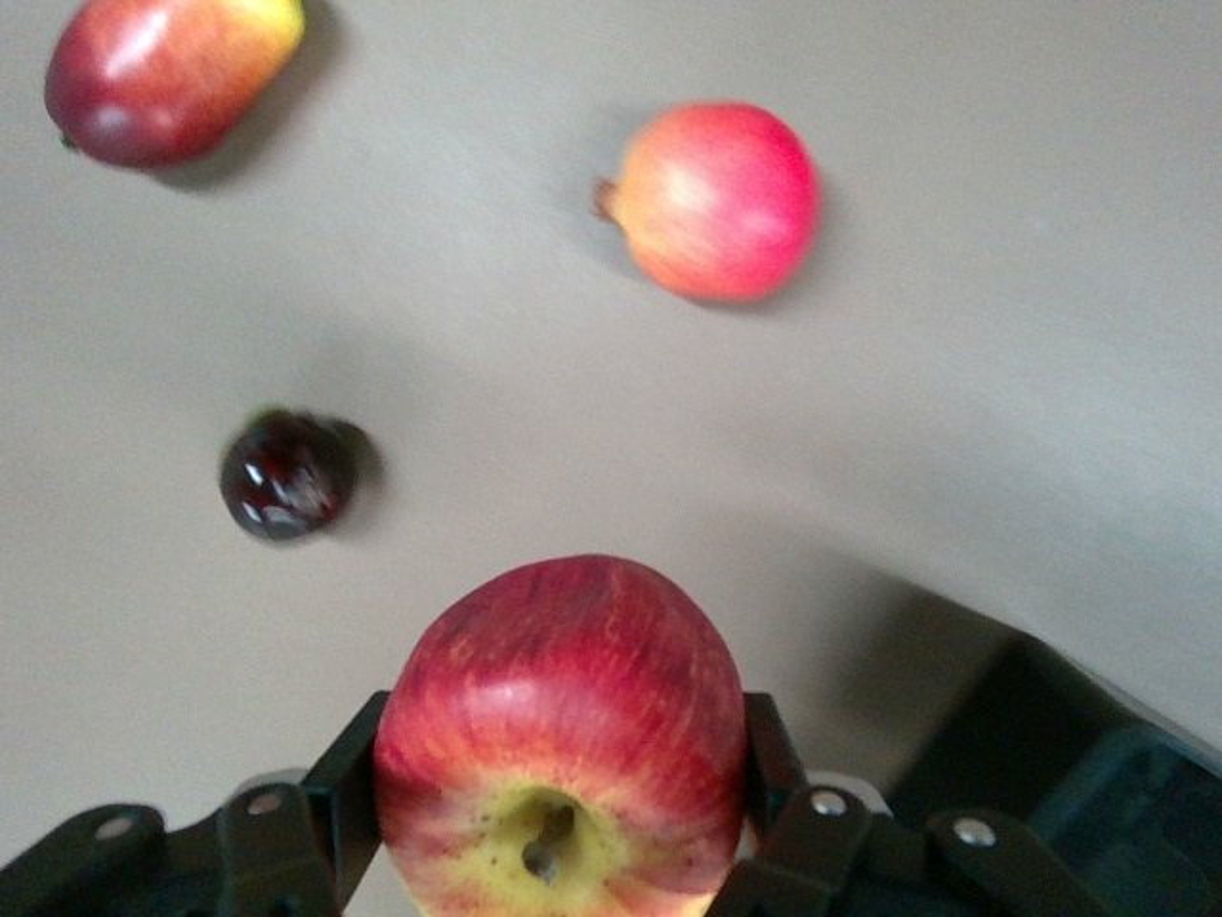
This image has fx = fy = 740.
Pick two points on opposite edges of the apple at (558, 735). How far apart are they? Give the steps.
Actual size ≈ 6.5 cm
Edges: (377, 735), (745, 735)
Size in pixels = 745 - 377 = 368 px
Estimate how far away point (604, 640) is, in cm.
12.5
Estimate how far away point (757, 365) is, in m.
0.338
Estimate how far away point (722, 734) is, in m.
0.126
